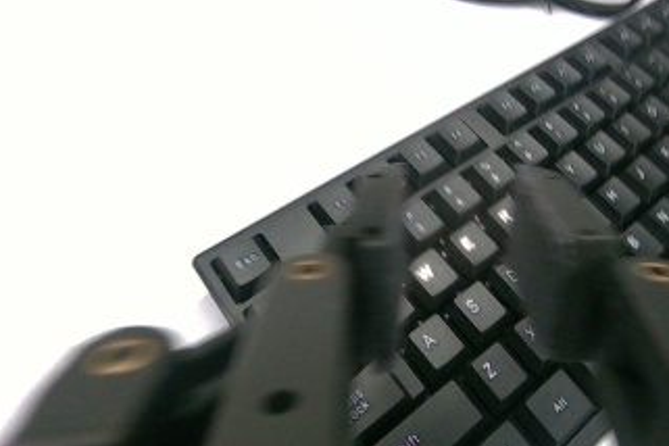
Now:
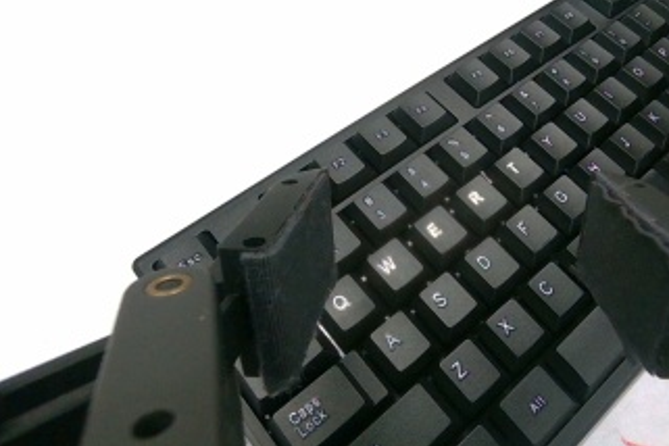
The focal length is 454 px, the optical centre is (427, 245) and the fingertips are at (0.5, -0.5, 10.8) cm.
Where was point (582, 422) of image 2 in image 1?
[600, 424]
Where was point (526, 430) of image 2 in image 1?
[549, 428]
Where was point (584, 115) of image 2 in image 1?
[603, 146]
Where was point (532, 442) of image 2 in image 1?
[555, 439]
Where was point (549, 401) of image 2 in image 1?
[570, 402]
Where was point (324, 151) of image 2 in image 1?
[368, 168]
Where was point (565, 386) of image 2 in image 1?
[585, 390]
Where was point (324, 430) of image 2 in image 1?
[366, 419]
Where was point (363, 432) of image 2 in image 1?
[402, 422]
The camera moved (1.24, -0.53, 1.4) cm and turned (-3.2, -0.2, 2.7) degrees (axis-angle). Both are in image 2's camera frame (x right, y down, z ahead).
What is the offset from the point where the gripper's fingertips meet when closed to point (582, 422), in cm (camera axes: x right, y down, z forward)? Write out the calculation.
Match in image 1: (600, 424)
Lens distortion: small
With the camera's turn undone = (600, 424) rotated by (3.2, 0.2, -2.7) degrees = (606, 387)
Disparity in y = 387 - 422 = -35 px
Pixels from centre = 387 - 245 = 142 px
Depth = (focal length * move down - pixels from centre * move ahead) / disparity = (454 * (-0.53) - 142 * 1.4) / (-35) = (-240.62 - 198.8) / (-35) = -439.42 / (-35) = 12.6 cm
Right of the camera = (x - centre x) * depth / focal length = (582 - 427) * 12.6 / 454 = 4.3 cm
Down from the camera = (y - centre y) * depth / focal length = (422 - 245) * 12.6 / 454 = 4.9 cm
From the fingertips = (right, down, depth) - fingertips = (4.3, 4.9, 12.6) - (0.5, -0.5, 10.8) = (3.8, 5.4, 1.8) cm
Would the fingertips close on that exact spot? no
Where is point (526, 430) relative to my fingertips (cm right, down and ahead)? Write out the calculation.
Match in image 1: (549, 428)
Lens distortion: small
With the camera's turn undone = (549, 428) rotated by (3.2, 0.2, -2.7) degrees = (556, 393)
Disparity in y = 393 - 430 = -37 px
Pixels from centre = 393 - 245 = 148 px
Depth = (focal length * move down - pixels from centre * move ahead) / disparity = (454 * (-0.53) - 148 * 1.4) / (-37) = (-240.62 - 207.2) / (-37) = -447.82 / (-37) = 12.1 cm
Right of the camera = (x - centre x) * depth / focal length = (526 - 427) * 12.1 / 454 = 2.6 cm
Down from the camera = (y - centre y) * depth / focal length = (430 - 245) * 12.1 / 454 = 4.9 cm
From the fingertips = (right, down, depth) - fingertips = (2.6, 4.9, 12.1) - (0.5, -0.5, 10.8) = (2.1, 5.4, 1.3) cm
Would the fingertips close on that exact spot? no
